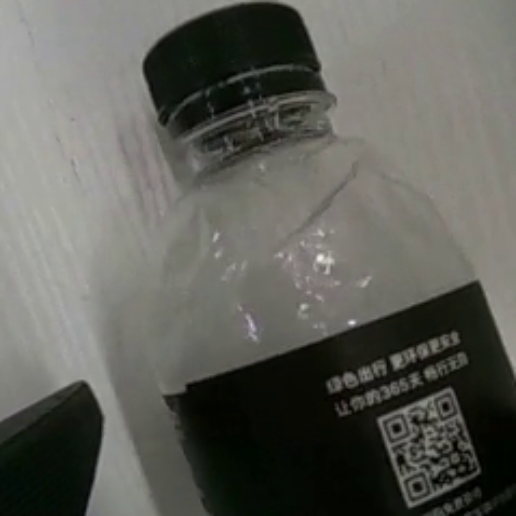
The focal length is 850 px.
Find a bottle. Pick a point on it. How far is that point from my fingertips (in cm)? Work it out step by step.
Where the fingertips would meet: pixel (312, 409), depth: about 14.9 cm
Bottle: pixel (331, 361), depth: about 12.8 cm
Ahead = object depth - fingertip depth = 12.8 - 14.9 = -2.1 cm
Right of the fingertips: about 0.4 cm
Down from the fingertips: about -1.0 cm
Total distance = sqrt(ahead^2 + right^2 + down^2) = sqrt((-2.1)^2 + 0.4^2 + (-1.0)^2) = 2.4 cm
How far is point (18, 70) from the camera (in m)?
0.176
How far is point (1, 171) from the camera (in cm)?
17.6
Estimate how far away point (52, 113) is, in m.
0.177
